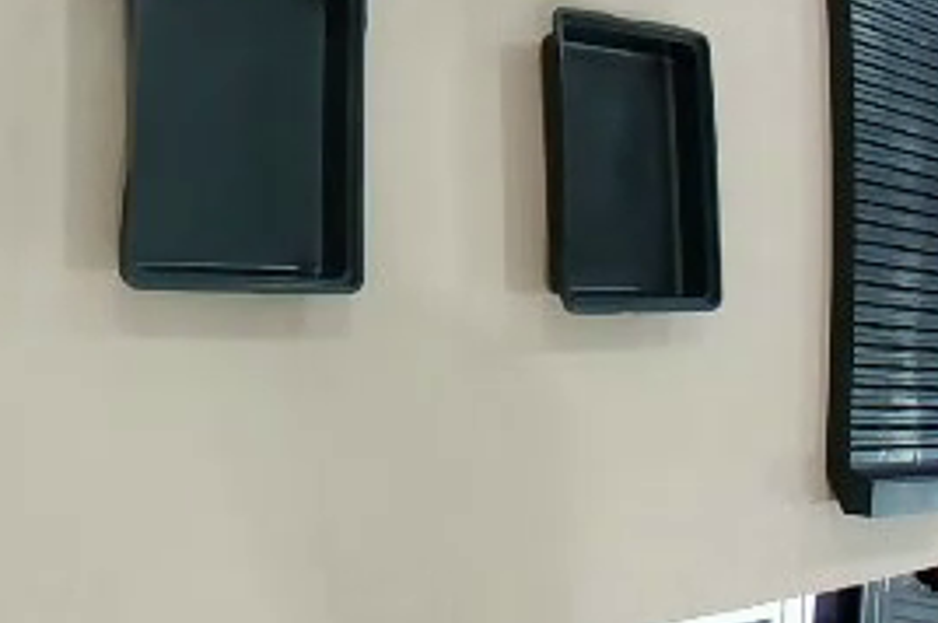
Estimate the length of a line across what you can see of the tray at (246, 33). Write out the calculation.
True span ≈ 12.5 cm
Edges: (131, 106), (358, 113)
Span in the image = √((358 − 131)² + (113 − 106)²) = 227 px
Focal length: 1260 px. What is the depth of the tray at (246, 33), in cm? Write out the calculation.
Distance from the camera = focal length × true span / span in the image = 1260 × 12.5 / 227 = 69.4 cm
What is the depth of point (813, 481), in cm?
91.0
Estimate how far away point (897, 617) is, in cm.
203.7
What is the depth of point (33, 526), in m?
0.631
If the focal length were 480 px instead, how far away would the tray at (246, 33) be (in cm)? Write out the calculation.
Distance from the camera = focal length × true span / span in the image = 480 × 12.5 / 227 = 26.4 cm
